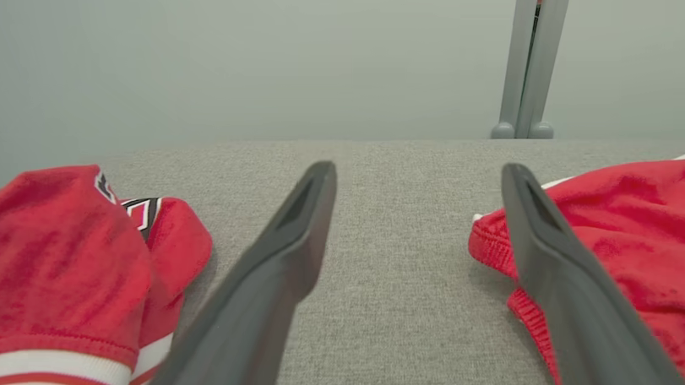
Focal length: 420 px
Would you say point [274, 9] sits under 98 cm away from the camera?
yes
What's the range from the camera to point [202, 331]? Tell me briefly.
Approximately 6.8 cm.
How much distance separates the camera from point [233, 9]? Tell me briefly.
Roughly 59.8 cm from the viewpoint.
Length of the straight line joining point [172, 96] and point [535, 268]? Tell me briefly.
Roughly 70.6 cm in a straight line.
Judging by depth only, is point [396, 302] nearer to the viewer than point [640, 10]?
yes
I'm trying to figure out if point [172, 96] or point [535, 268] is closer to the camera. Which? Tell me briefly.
It looks like point [535, 268] is nearer.
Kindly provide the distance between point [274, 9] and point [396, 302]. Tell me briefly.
I'd say 50.3 cm.
